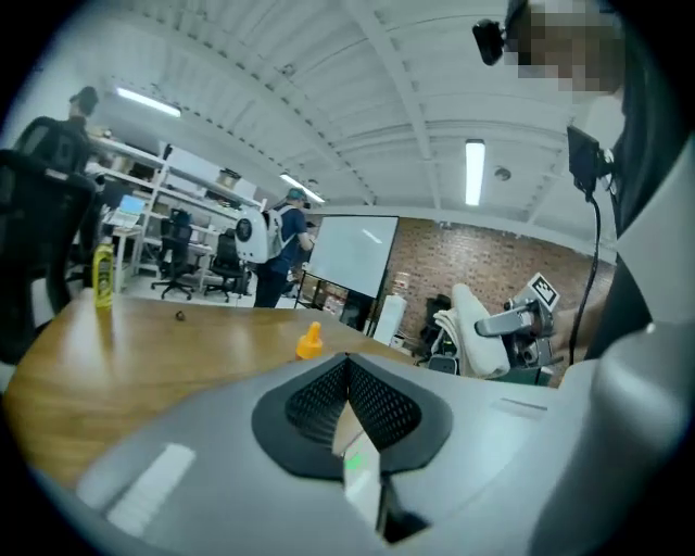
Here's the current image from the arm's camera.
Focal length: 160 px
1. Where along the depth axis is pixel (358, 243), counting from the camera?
About 6.2 ft.
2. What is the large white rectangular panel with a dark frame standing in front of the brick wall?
It appears to be a whiteboard.
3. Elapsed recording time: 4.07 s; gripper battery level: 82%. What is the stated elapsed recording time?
4.07 s
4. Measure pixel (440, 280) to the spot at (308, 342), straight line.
About 10.5 ft.
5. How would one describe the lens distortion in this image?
Strong fisheye distortion with dark corners.
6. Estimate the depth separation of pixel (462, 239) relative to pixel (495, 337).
About 8.5 ft.
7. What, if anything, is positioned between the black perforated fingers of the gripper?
A pale, flat object with a small green marking is positioned between the gripper's fingers.
